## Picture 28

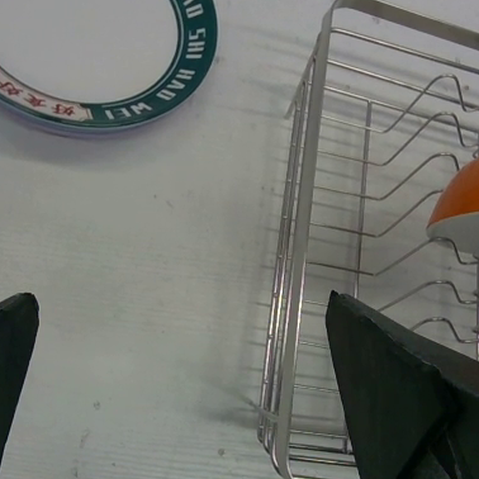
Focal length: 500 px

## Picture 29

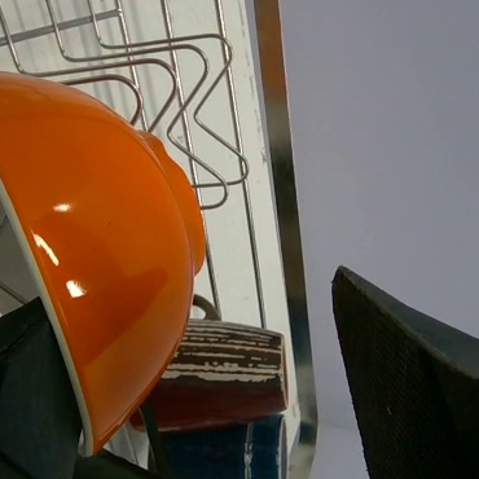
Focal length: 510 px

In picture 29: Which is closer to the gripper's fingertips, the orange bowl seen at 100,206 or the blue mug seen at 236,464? orange bowl
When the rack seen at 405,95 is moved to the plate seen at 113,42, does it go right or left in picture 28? left
